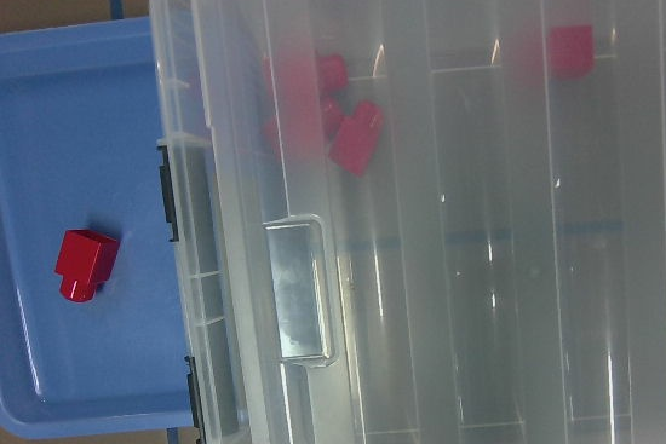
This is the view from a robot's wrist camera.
A ruler laid along the red block would read about 6.2 centimeters.
Along the camera's viewing axis, the red block is 46.3 centimeters out.
